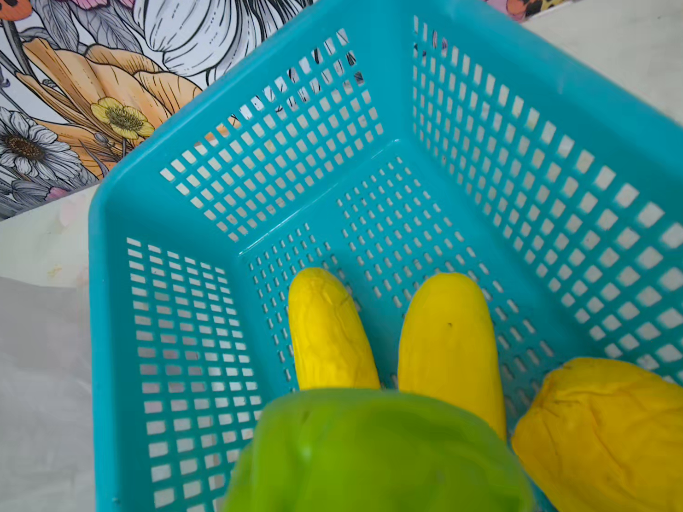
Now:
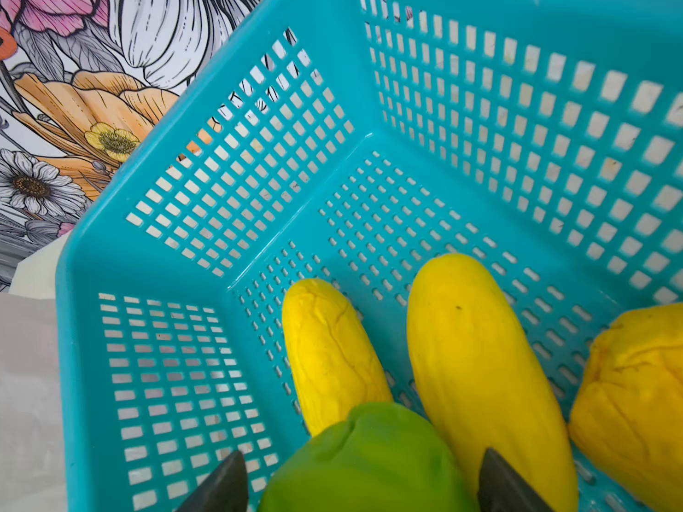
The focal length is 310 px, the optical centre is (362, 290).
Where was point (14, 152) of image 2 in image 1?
[11, 112]
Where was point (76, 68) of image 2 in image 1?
[92, 41]
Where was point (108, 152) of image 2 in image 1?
[113, 126]
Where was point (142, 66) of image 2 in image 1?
[162, 51]
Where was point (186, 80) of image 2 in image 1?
[206, 71]
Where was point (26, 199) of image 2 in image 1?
[17, 159]
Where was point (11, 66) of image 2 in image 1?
[22, 29]
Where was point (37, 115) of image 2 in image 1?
[42, 79]
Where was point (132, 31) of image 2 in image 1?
[157, 16]
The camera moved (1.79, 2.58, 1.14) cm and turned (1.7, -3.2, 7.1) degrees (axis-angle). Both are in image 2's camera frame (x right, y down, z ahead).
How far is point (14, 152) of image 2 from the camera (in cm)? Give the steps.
Same point in image 1: (11, 112)
Lens distortion: small, but non-square pixels can throw off triangulation
Depth by eye ~ 40.1 cm
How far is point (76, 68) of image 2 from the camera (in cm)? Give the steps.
Same point in image 1: (92, 41)
Lens distortion: small, but non-square pixels can throw off triangulation
Depth by eye ~ 32.8 cm
